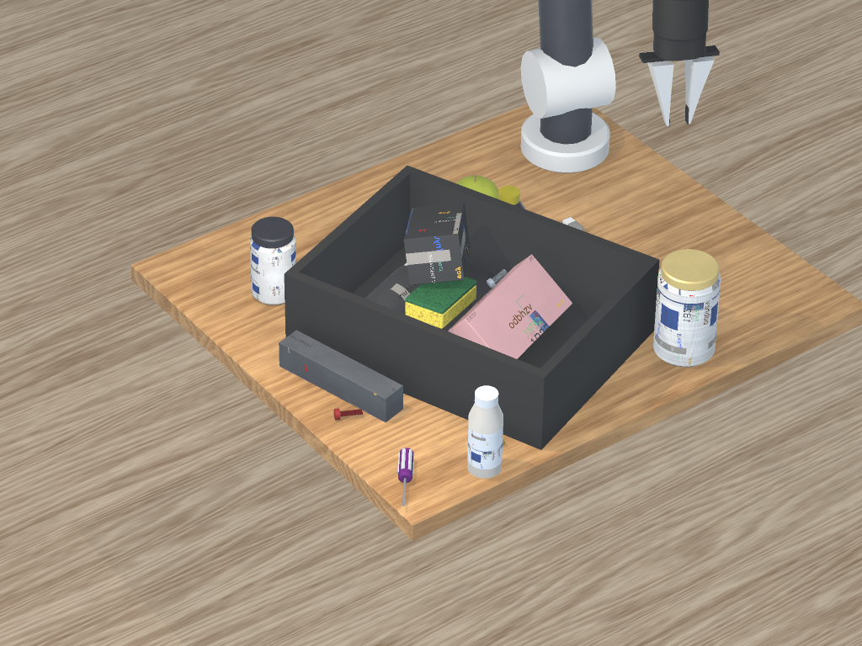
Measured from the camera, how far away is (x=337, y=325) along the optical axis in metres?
3.986

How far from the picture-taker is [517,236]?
13.540 feet

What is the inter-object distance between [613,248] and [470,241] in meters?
0.235

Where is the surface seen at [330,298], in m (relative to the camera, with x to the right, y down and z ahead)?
(-0.132, -0.033, 3.965)

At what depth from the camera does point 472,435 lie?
12.523 ft

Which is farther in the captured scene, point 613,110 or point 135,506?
point 613,110

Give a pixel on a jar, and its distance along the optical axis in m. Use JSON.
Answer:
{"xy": [687, 308], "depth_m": 3.967}

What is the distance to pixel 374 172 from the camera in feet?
14.384

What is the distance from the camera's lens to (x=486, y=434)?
12.488 feet

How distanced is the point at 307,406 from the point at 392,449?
0.464 ft

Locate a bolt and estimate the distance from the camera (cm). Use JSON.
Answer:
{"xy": [346, 413], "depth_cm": 393.6}

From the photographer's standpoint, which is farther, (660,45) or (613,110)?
(613,110)

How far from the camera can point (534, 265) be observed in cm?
407.0

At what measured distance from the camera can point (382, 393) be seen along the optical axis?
3.919 metres

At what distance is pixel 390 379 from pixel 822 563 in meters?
1.295

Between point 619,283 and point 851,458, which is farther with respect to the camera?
point 851,458

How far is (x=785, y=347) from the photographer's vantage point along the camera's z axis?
4076mm

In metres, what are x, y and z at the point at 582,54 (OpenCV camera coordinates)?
(0.216, -0.384, 4.309)

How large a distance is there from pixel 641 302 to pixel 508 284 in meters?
0.180
